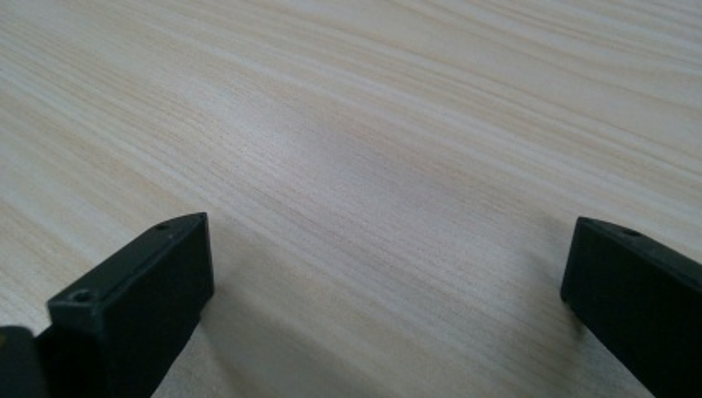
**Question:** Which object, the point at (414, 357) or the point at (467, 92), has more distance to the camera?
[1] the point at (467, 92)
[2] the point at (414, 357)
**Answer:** [1]

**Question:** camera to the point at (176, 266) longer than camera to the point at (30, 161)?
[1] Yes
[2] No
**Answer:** [2]

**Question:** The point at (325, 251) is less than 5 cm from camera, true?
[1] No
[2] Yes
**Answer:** [1]

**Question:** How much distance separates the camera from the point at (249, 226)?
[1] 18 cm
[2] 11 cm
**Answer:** [2]

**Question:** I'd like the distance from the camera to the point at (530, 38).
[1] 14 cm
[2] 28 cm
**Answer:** [1]

